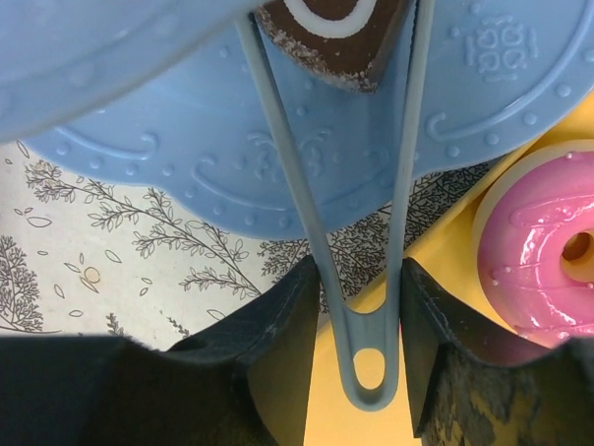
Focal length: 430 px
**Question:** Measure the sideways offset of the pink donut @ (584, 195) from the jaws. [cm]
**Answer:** Close to 6.5cm right.

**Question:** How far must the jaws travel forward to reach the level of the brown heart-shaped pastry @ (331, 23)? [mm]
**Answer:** Close to 30mm.

